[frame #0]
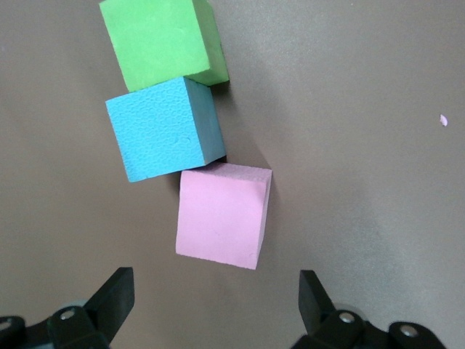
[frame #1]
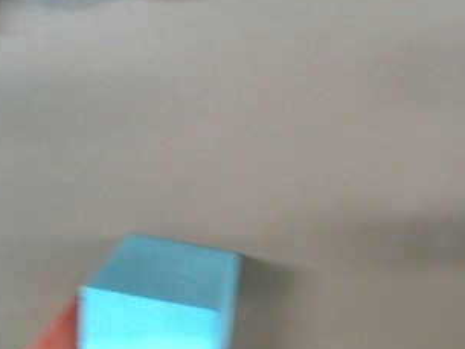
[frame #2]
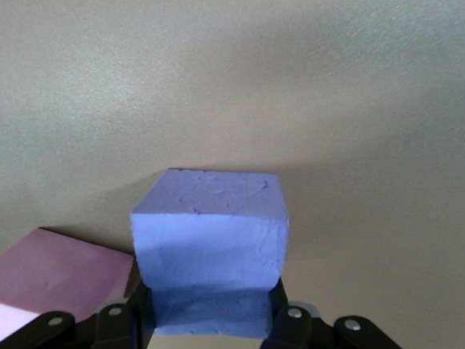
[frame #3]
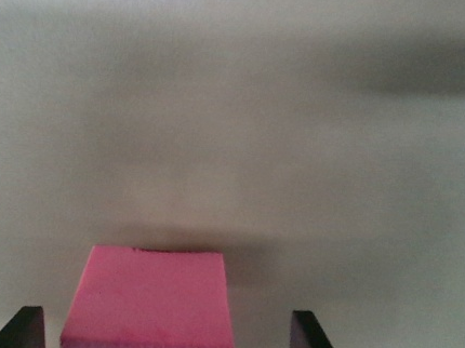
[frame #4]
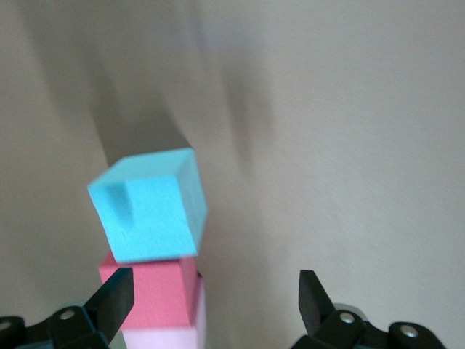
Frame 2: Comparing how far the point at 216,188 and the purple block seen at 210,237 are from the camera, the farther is the point at 216,188.
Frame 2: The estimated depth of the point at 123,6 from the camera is fifteen centimetres.
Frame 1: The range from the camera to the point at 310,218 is thirty centimetres.
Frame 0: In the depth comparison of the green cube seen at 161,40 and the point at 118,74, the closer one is the green cube seen at 161,40.
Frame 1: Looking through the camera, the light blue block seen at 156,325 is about twenty-six centimetres away.
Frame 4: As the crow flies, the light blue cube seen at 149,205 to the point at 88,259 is fifteen centimetres.
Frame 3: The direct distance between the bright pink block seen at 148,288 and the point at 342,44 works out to twelve centimetres.
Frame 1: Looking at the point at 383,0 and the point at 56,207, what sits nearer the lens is the point at 383,0.
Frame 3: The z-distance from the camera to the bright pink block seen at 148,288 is sixteen centimetres.
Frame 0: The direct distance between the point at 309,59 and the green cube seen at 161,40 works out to eleven centimetres.
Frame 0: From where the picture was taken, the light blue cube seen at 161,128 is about nineteen centimetres away.
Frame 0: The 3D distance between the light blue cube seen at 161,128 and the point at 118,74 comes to ten centimetres.
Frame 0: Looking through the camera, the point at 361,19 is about twenty-one centimetres away.
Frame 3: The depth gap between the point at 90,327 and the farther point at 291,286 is six centimetres.
